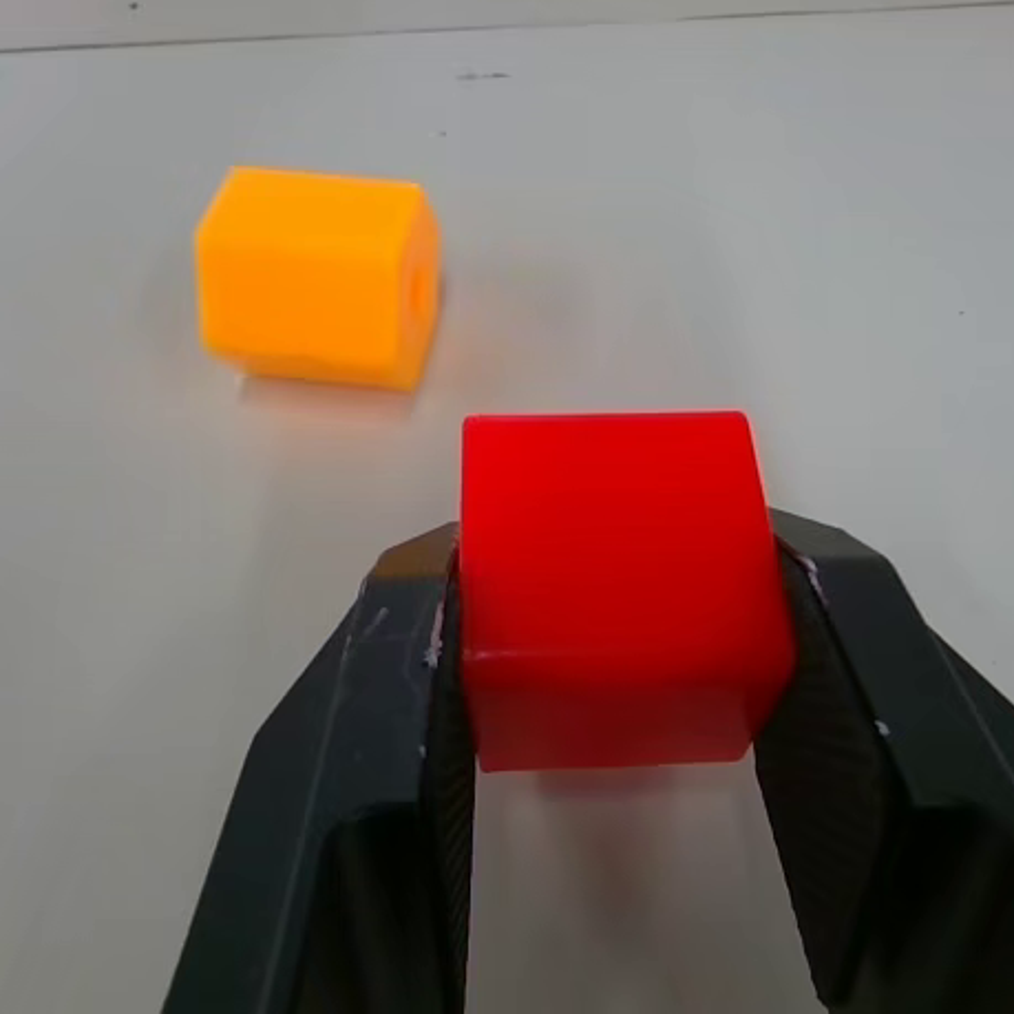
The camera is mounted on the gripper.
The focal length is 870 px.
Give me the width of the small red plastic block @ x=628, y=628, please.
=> About 2.8 cm
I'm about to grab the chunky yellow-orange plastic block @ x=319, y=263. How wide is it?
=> About 3.8 cm
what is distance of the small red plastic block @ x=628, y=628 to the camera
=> About 7.3 cm
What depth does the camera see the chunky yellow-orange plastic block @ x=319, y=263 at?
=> About 12.3 cm
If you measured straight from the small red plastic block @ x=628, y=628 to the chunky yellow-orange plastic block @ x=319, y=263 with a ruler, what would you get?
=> About 7.6 cm
